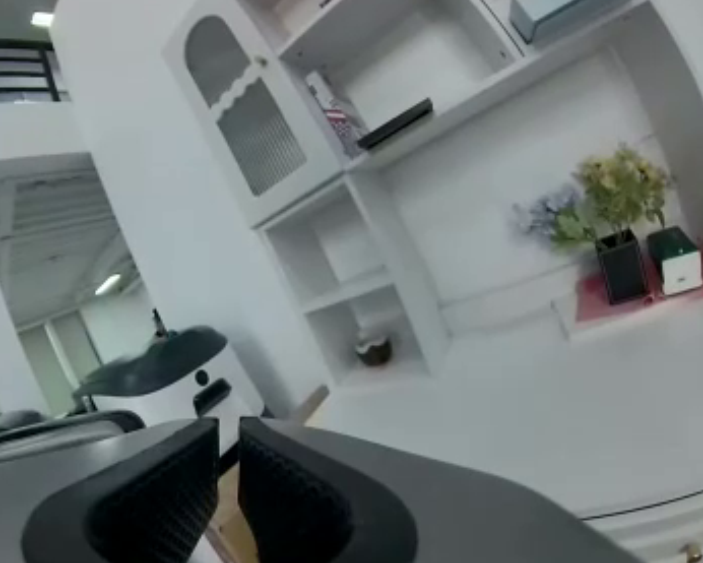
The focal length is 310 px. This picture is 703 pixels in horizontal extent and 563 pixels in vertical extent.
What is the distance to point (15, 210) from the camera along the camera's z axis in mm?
1383

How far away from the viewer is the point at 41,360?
3965mm

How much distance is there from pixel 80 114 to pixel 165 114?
1.000 meters

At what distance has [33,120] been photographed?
41.19 inches

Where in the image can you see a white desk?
(649,395)

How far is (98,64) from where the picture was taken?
1.126m

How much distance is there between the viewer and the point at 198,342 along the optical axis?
93.7cm

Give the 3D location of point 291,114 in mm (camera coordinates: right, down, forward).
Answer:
(-116, -378, 638)

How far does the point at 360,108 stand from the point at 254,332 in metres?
0.950

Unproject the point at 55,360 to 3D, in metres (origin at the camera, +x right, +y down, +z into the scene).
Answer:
(-5.783, 1.787, 4.239)

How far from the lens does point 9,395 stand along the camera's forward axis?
29.65 inches

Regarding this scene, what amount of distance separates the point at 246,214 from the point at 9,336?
131.4 cm

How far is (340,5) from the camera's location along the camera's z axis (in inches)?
21.29

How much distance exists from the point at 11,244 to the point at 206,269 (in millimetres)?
2384

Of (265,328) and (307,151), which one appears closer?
(307,151)

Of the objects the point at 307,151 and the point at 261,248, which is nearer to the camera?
the point at 307,151

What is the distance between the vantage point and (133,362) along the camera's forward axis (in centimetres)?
79.2

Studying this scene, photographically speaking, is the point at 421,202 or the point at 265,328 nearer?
the point at 421,202
